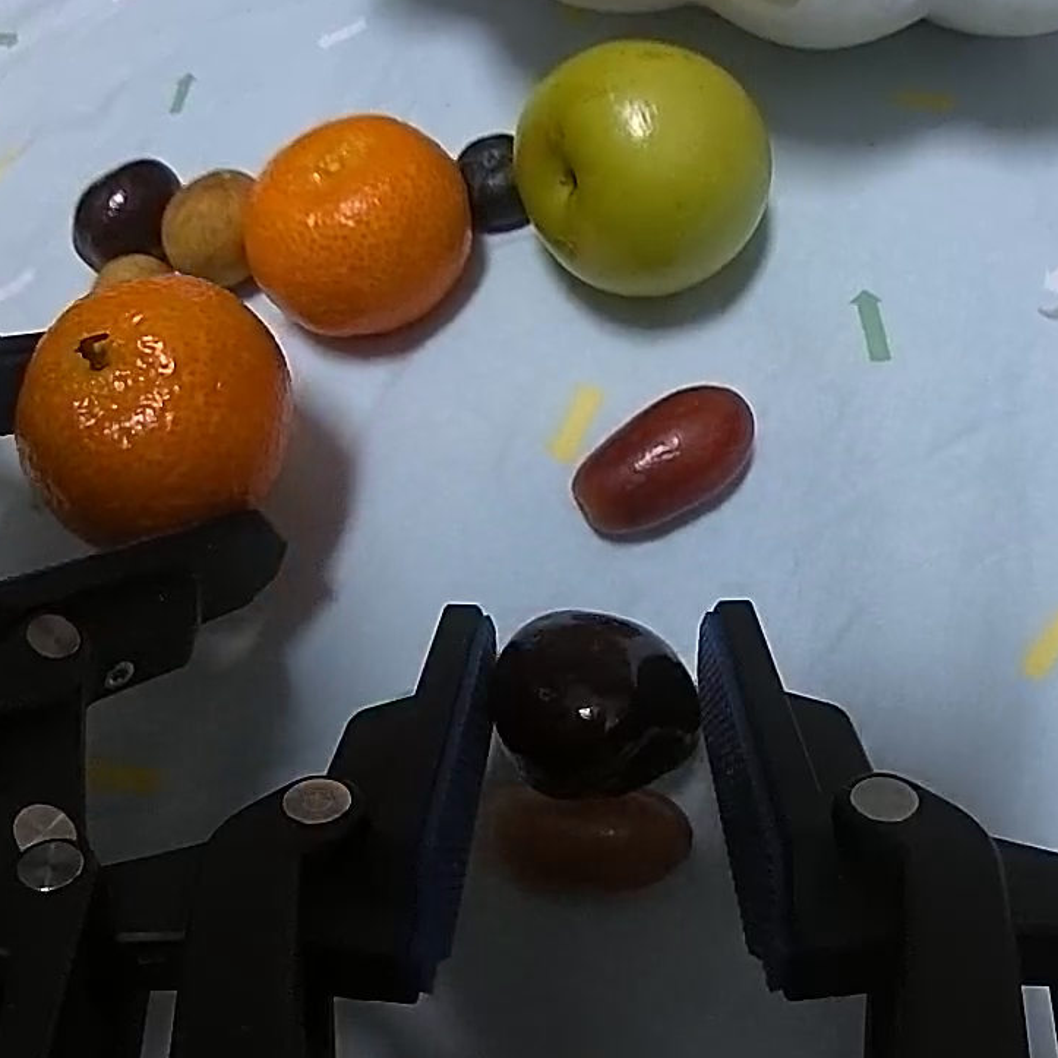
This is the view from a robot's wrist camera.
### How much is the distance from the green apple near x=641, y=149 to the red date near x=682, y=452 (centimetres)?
5.1 centimetres

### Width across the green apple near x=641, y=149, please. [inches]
1.8 inches

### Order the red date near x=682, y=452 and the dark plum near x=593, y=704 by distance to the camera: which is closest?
The dark plum

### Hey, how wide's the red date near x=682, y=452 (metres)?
0.019 metres

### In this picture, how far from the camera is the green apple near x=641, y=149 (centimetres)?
14.9 centimetres

